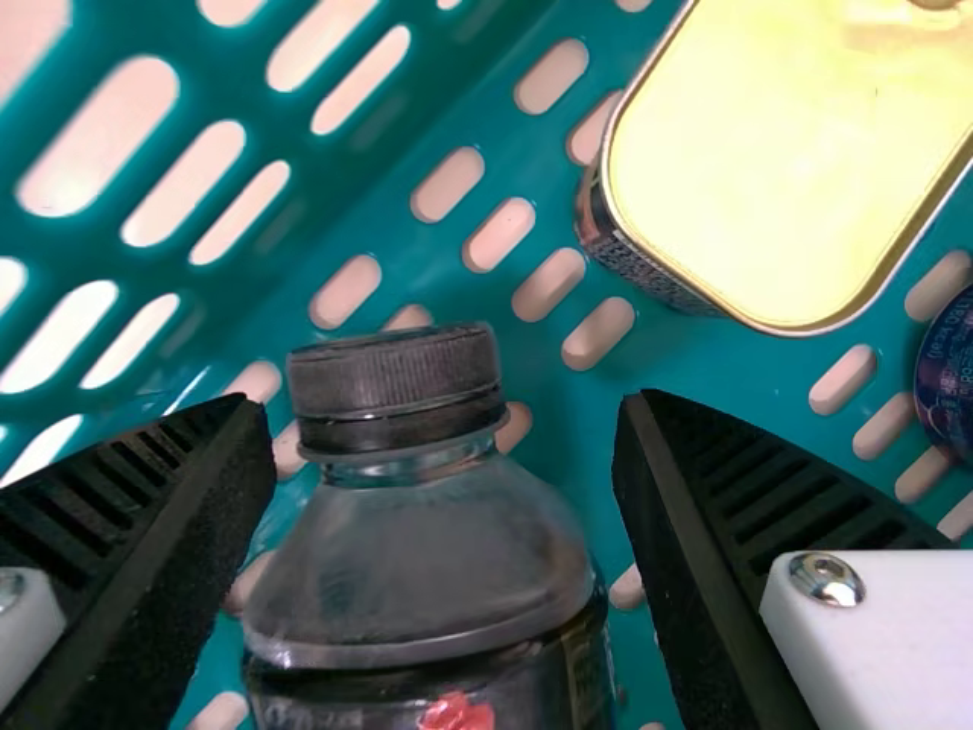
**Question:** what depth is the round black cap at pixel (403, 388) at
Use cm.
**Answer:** Roughly 9.6 centimeters.

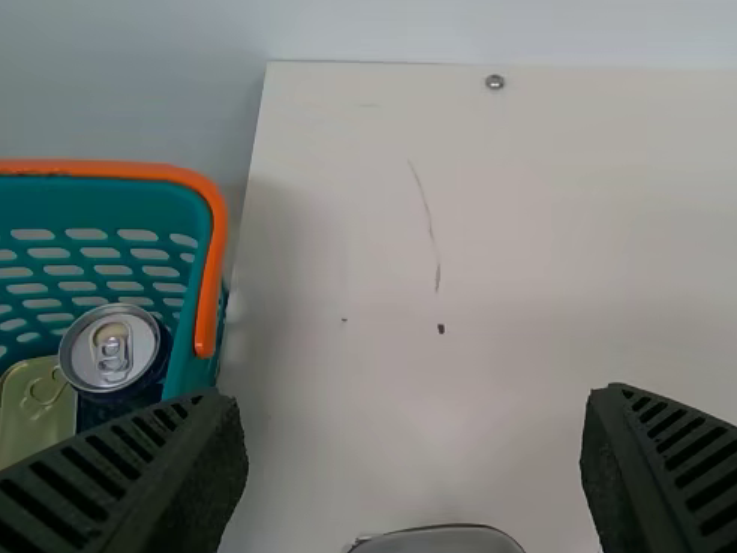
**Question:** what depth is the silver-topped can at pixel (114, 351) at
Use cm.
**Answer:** Roughly 32.3 centimeters.

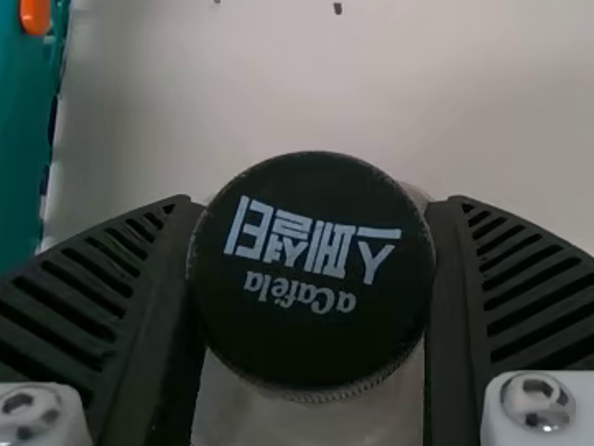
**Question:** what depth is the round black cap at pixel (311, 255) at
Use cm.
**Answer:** Roughly 10.1 centimeters.

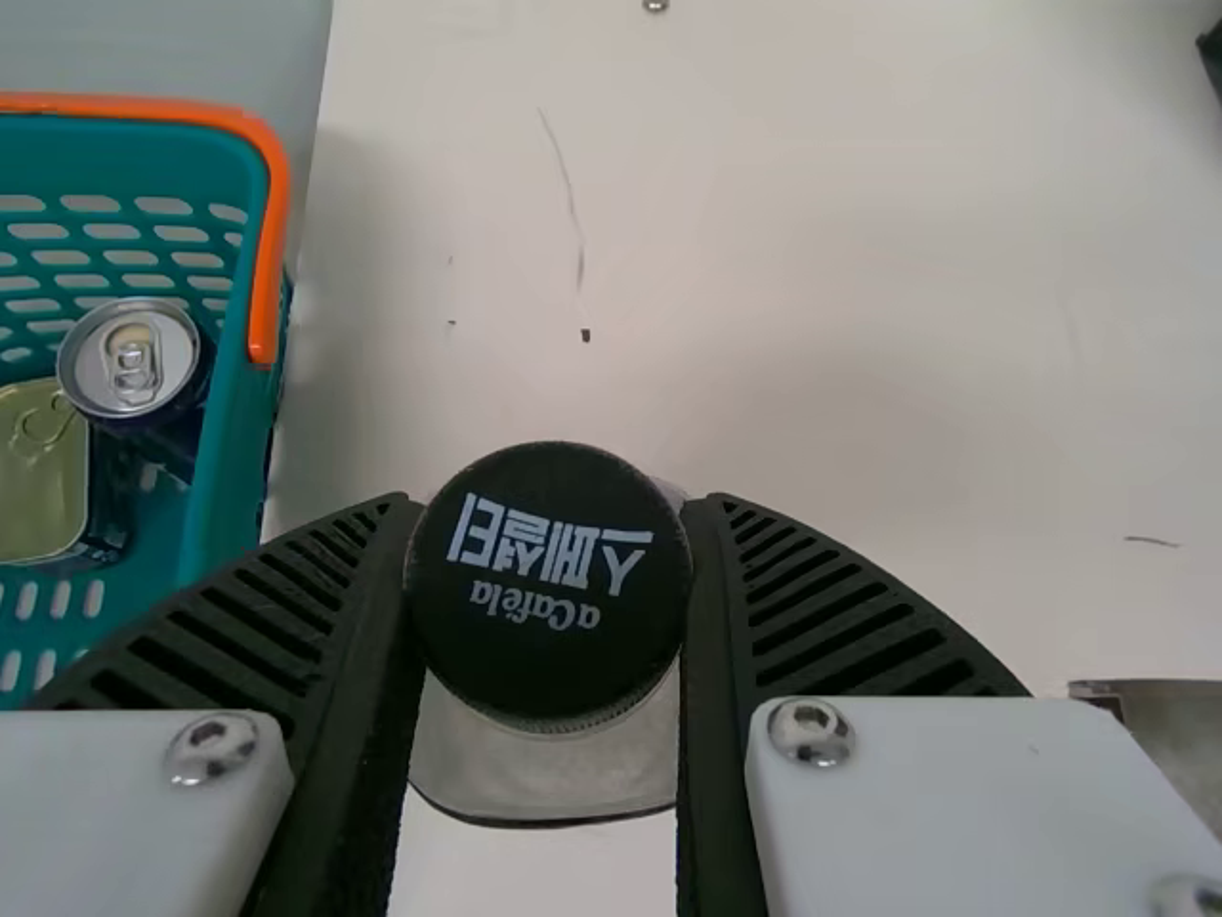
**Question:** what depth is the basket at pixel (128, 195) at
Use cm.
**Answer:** Roughly 33.8 centimeters.

